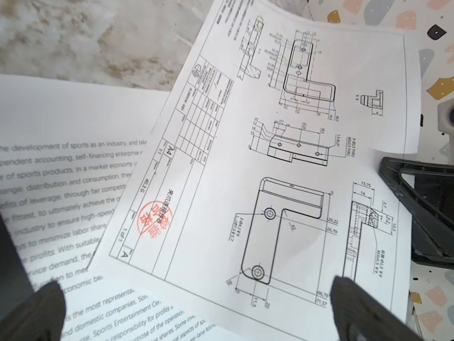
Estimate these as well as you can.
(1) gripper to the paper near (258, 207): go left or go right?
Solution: right
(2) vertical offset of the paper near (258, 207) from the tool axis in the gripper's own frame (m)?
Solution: 0.050 down
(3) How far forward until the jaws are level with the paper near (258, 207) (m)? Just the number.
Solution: 0.108
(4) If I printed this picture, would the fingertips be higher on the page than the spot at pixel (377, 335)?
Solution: yes
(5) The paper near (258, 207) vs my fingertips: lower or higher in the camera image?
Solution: higher
